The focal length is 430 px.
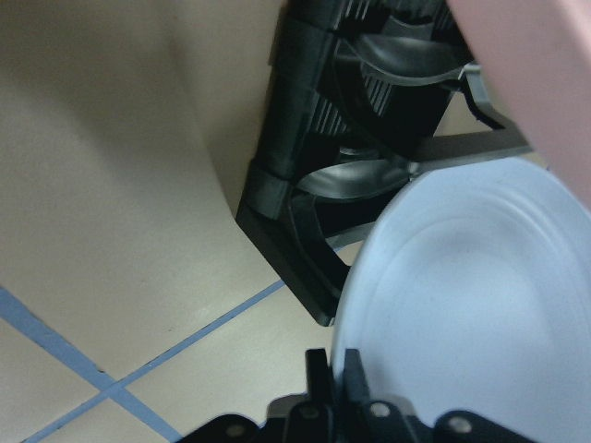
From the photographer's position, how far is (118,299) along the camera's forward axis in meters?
0.206

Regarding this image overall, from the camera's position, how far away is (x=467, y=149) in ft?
0.516

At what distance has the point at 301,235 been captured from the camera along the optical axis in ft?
0.635

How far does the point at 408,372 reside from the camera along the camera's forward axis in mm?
204

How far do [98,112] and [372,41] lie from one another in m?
0.106

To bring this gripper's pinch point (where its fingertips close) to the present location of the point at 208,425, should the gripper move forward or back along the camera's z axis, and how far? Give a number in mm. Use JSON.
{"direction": "back", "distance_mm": 53}

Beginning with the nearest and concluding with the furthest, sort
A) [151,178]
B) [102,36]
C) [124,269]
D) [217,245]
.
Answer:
[102,36], [151,178], [124,269], [217,245]

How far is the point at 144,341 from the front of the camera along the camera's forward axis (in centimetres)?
23.8

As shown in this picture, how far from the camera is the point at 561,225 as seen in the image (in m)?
0.227

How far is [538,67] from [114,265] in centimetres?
17.6

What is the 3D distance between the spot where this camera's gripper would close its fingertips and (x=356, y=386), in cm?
3.3

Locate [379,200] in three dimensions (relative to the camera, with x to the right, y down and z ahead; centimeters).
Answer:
(4.3, -1.2, 22.2)

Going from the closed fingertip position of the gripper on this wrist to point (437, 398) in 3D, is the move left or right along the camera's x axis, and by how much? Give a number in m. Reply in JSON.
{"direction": "right", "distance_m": 0.056}

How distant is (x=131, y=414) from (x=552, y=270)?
27.3 cm

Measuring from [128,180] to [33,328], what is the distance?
0.264ft

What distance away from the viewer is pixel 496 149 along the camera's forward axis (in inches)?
6.46

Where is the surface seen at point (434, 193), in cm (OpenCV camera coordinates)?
(6.2, -1.4, 19.6)

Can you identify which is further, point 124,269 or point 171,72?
point 124,269

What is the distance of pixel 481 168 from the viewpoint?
0.204 meters

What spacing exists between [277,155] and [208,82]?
43 millimetres

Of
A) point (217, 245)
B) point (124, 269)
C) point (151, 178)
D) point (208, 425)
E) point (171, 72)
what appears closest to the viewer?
point (208, 425)

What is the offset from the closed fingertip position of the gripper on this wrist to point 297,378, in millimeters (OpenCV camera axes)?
(-13, 96, 262)

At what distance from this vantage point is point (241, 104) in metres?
0.178

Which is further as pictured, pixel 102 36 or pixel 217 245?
pixel 217 245

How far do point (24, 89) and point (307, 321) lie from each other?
0.886 feet

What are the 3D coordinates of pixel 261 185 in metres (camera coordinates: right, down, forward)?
(-0.017, -0.017, 0.199)
